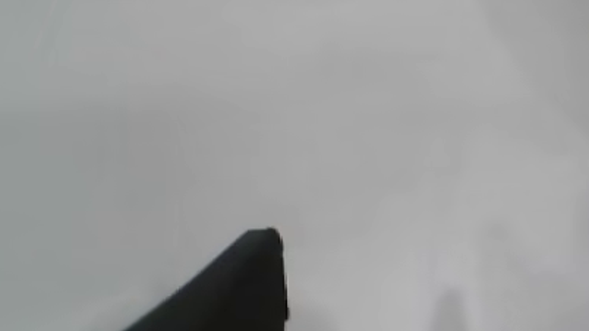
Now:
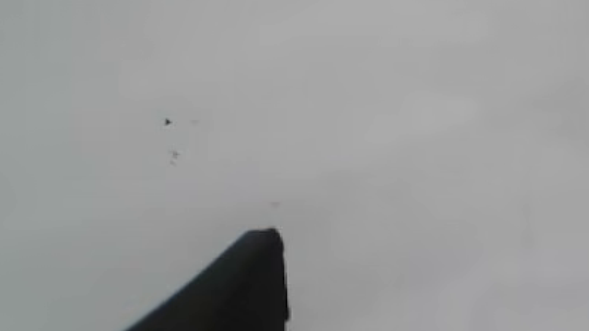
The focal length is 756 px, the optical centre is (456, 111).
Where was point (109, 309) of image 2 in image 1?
out of view
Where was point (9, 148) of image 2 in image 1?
out of view
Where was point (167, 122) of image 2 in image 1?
out of view
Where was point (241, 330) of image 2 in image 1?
on the gripper
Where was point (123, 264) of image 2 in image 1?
out of view
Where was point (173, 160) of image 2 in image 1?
out of view
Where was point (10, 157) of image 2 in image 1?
out of view
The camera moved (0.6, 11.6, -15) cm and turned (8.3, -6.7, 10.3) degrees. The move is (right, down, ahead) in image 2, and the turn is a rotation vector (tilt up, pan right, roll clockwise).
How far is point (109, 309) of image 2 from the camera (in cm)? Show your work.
Same point in image 1: out of view, so can't triangulate
Estimated depth ≈ 33.7 cm
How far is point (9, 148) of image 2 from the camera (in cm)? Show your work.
Same point in image 1: out of view, so can't triangulate
Estimated depth ≈ 37.8 cm
